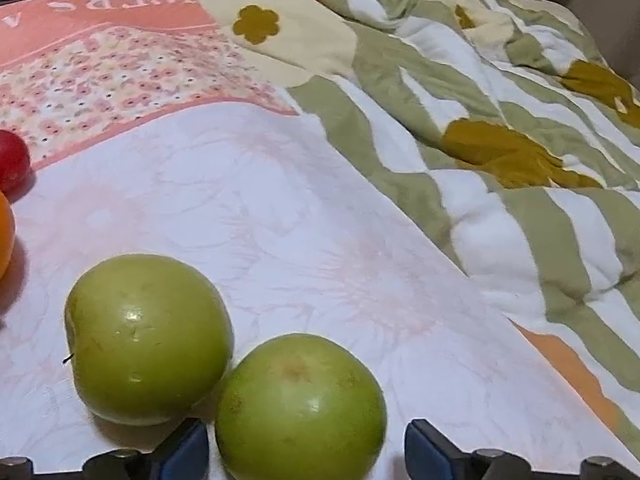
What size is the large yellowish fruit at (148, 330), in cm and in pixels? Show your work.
Real size ≈ 5.2 cm
Endpoints: (136, 254), (164, 422)
Size in the image = √((164 − 136)² + (422 − 254)²) = 170 px
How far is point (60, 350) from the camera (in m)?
0.176
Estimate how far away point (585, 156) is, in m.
0.633
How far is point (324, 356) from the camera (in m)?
0.147
